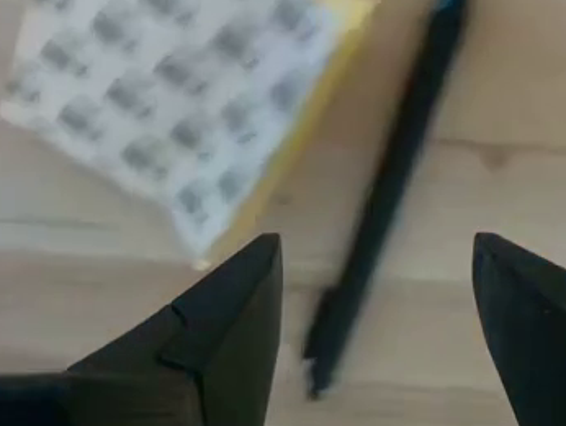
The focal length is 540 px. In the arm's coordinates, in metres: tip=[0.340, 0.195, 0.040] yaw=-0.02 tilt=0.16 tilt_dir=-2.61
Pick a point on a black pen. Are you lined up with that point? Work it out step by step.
Black pen: at (391, 176)
Where the gripper would land: (399, 164)
Offset right in the image ≈ -0.002 m
Offset up in the image ≈ -0.003 m
Image right, in the arm's axes = (cos(yaw), sin(yaw)) = (cos(-0.02), sin(-0.02)) = (1.000, -0.020)
Image up, in the arm's axes = (-sin(yaw), cos(yaw)) = (0.020, 1.000)
Move = offset right · image right + offset up · image up = -0.002 · (1.000, -0.020) + (-0.003) · (0.020, 1.000) = (-0.002, -0.003) m
New position = tip + move = (0.340, 0.195) + (-0.002, -0.003) = (0.338, 0.192) m
Distance to move = √((-0.002)² + (-0.003)²) = 0.004 m
Lined up (within 0.02 m)? 0.004 < 0.02, so yes
